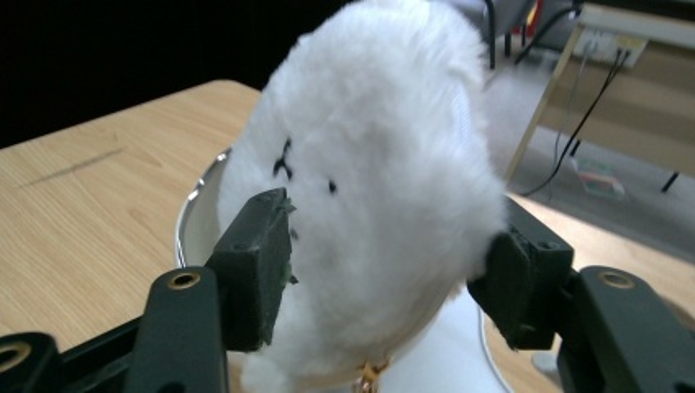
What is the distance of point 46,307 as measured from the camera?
21.8 cm

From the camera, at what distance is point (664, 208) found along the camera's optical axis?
1562mm

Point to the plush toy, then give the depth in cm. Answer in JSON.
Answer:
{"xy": [377, 164], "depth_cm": 8.5}

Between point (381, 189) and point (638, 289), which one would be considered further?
point (381, 189)

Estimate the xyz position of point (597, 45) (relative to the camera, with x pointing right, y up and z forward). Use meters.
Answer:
(0.765, 0.462, 1.078)

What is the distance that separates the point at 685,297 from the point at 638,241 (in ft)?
4.58

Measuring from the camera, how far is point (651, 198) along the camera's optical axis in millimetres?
1613

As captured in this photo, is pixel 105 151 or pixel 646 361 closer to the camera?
pixel 646 361

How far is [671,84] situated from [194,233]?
139.6 cm

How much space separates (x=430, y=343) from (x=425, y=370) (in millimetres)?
18

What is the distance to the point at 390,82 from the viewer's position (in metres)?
0.08

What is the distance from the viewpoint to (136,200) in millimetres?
300

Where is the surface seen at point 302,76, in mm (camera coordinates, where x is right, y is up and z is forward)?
(-13, 34, 102)

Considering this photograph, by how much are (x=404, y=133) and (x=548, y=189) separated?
1750 mm

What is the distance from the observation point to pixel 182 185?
32.1cm

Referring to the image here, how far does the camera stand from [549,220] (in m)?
0.34

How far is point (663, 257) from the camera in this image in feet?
1.03

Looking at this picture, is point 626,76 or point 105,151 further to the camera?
point 626,76
